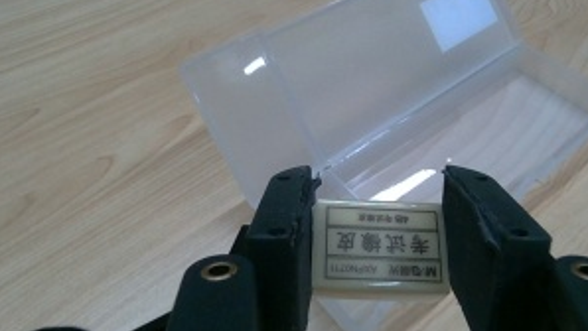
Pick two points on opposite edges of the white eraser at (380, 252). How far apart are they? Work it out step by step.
Actual size ~ 2.3 cm
Edges: (380, 203), (380, 298)
Apparent size = 298 - 203 = 95 px
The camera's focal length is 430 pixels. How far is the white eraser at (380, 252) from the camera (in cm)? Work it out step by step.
Depth = focal length * actual size / apparent size = 430 * 2.3 / 95 = 10.4 cm
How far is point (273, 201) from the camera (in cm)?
8.8
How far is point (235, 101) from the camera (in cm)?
19.2
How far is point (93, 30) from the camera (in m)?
0.306
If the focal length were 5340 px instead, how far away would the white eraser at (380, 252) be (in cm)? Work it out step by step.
Depth = focal length * actual size / apparent size = 5340 * 2.3 / 95 = 129.3 cm
